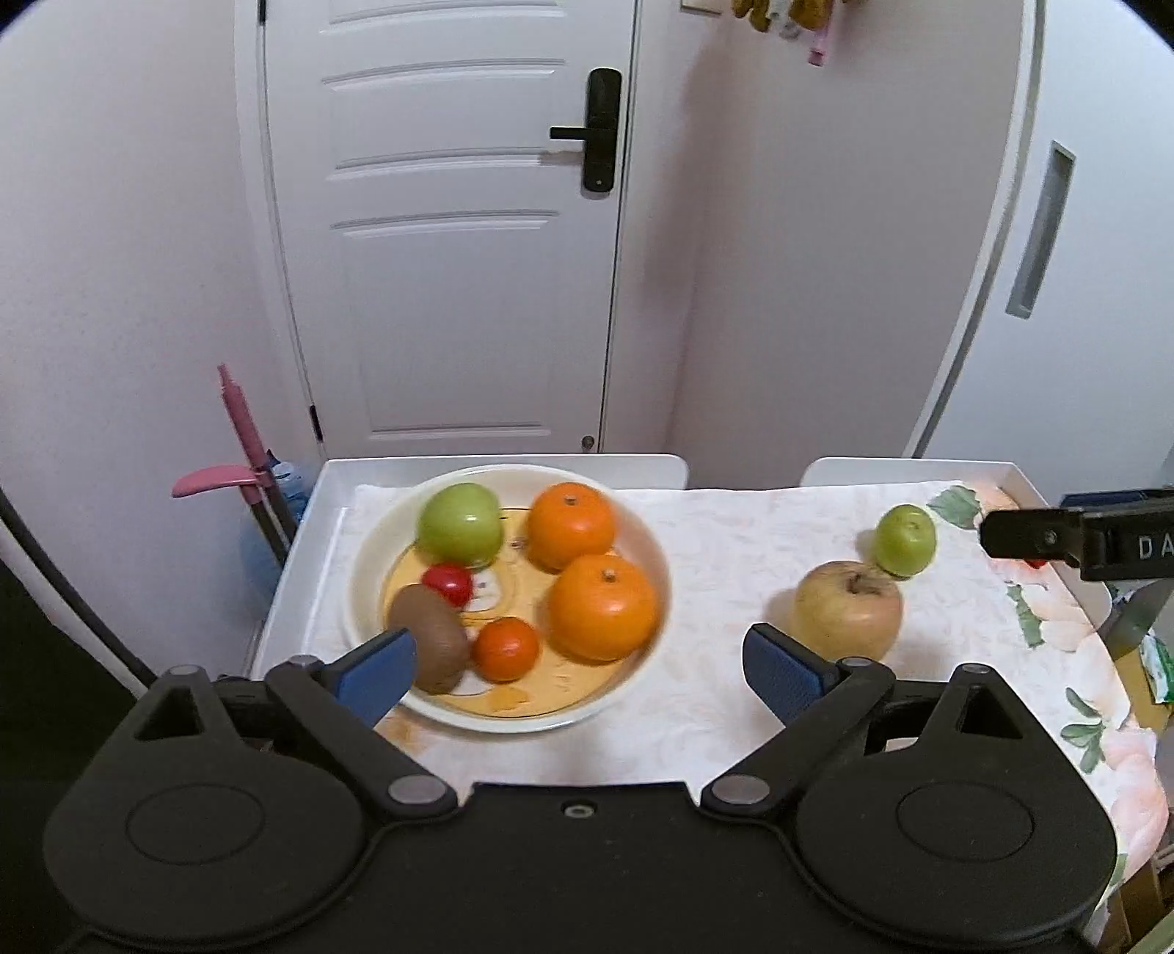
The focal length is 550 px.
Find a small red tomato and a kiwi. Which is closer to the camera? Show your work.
Small red tomato: pixel (450, 581), depth ≈ 31.0 cm
Kiwi: pixel (417, 610), depth ≈ 26.9 cm
Comparison: 26.9 < 31.0
Closer to the camera: kiwi
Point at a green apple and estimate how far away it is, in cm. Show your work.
Pixel: (458, 528)
Edge pixels: (417, 525), (502, 525)
Size in pixels = 502 − 417 = 85 px
Actual size ≈ 5.2 cm
Distance = focal length × actual size ÷ size in pixels = 550 × 5.2 ÷ 85 = 33.6 cm
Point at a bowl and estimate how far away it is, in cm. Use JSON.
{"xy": [515, 485], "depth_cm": 38.3}
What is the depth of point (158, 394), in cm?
69.9
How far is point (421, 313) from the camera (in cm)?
115.6
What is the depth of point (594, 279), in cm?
114.0
